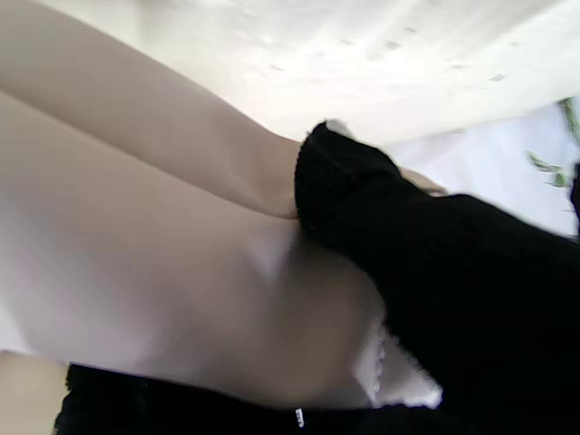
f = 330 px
**Question:** Work out how far the surface at (264,87) is from the surface at (357,52). (in centimetres)
**Answer:** 5.3

**Question:** The surface at (457,119) — depth? (in centimetres)
**Answer:** 57.6

**Question:** Depth estimate for the surface at (319,59), please. (in centimetres)
**Answer:** 17.2

**Question:** quick check: the surface at (264,87) or the surface at (487,41) closer to cam?
**Answer:** surface at (264,87)

**Question:** distance from camera to the surface at (418,135)? (in centimetres)
**Answer:** 60.5

**Question:** Camera-to-surface at (357,52) range? (in centimetres)
**Answer:** 18.0

